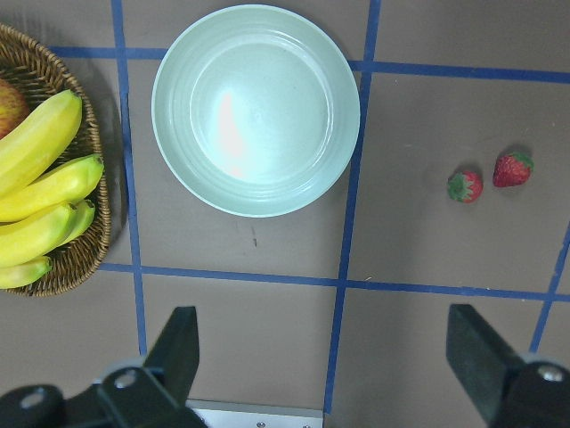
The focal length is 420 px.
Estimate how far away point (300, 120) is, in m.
0.409
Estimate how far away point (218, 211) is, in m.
0.453
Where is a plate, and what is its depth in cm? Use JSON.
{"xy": [256, 107], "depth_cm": 40.7}
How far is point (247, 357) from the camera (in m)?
0.519
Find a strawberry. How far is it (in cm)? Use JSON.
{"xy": [513, 167], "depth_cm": 39.8}
